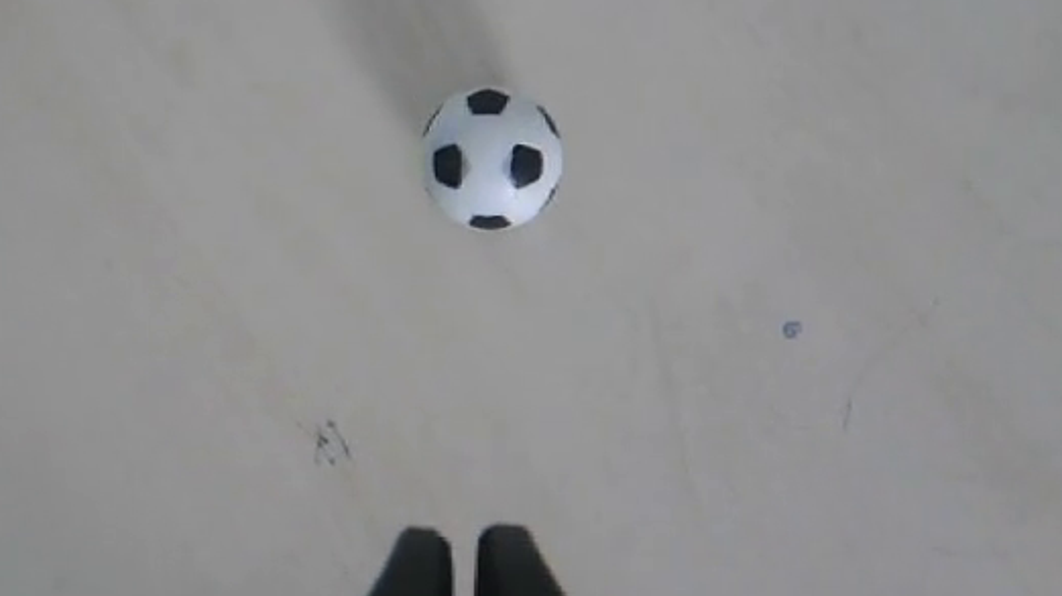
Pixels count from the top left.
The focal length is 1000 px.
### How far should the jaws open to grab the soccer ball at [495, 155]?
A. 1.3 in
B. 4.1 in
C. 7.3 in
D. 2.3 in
A

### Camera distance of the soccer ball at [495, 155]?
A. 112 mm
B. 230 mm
B

